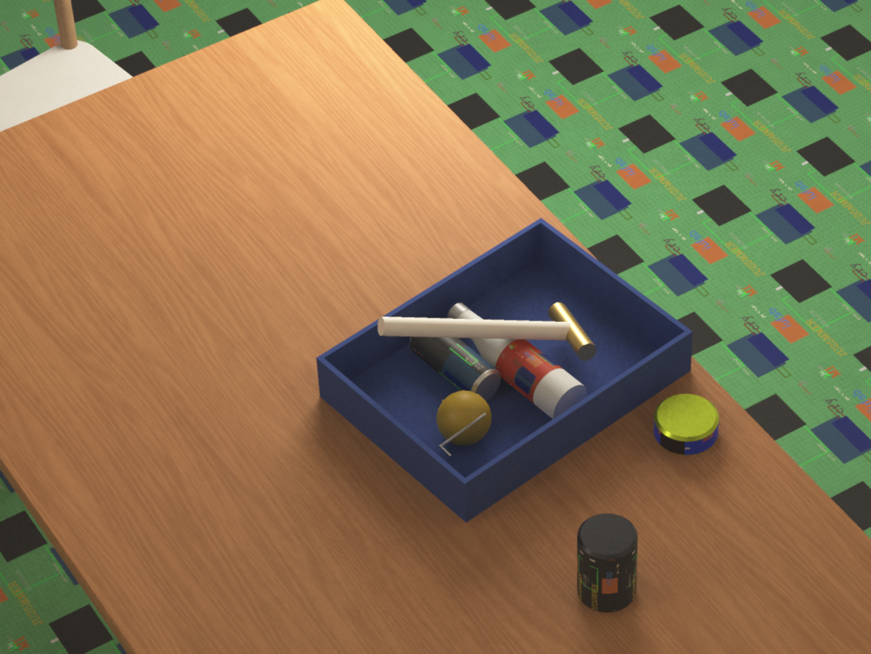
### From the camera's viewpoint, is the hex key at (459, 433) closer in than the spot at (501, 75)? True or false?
True.

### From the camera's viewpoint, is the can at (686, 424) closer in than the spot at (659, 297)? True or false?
True.

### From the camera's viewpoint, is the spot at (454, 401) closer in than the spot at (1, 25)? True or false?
True.

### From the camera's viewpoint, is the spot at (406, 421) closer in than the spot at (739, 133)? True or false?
True.

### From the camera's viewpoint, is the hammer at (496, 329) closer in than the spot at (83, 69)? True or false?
True.

